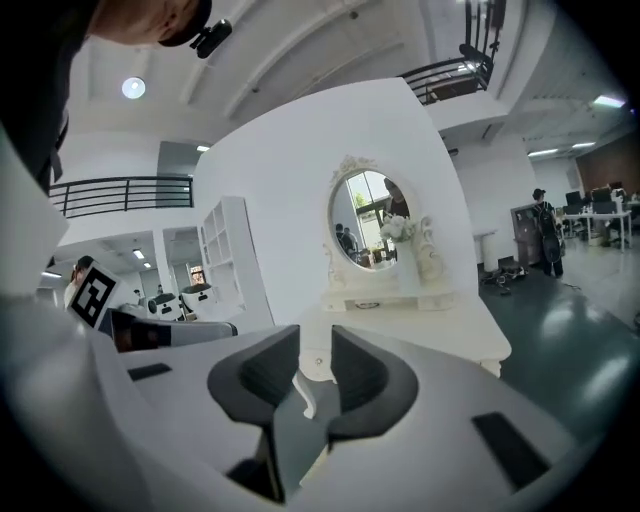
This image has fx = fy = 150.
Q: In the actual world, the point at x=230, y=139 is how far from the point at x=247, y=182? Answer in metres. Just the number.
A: 0.939
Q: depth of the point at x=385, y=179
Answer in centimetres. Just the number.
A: 67.6
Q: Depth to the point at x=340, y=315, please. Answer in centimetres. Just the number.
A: 78.6
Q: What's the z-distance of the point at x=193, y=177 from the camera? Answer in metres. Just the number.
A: 2.823
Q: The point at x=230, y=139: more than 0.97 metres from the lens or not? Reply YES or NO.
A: YES
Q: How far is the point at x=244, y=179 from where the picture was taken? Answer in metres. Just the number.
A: 1.403
